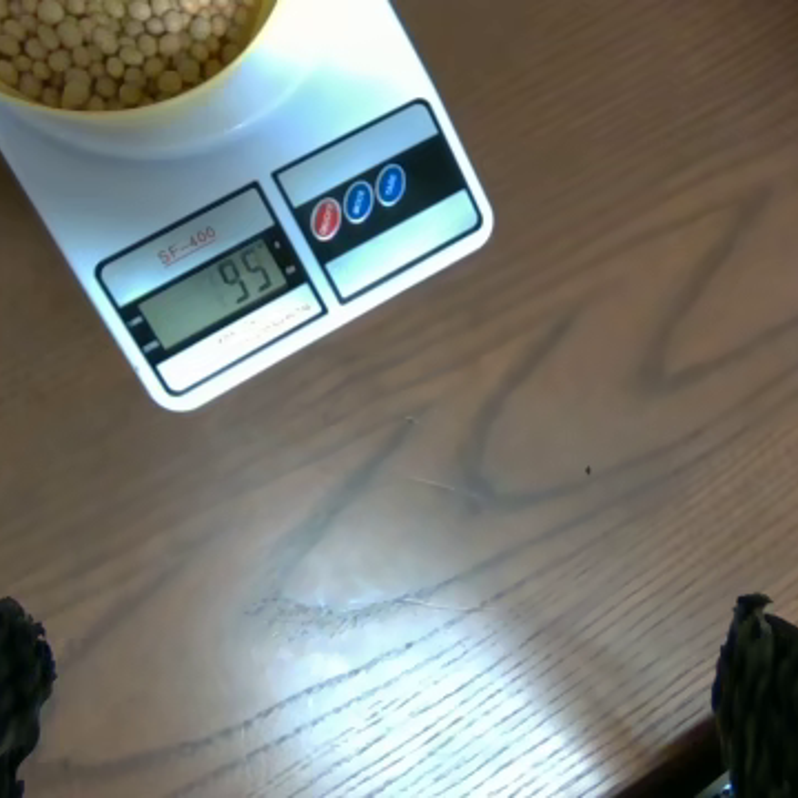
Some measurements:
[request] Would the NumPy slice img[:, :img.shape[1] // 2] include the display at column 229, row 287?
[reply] Yes.
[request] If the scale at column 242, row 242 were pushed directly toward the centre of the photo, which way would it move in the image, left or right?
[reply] Right.
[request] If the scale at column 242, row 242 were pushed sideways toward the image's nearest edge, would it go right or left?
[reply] Left.
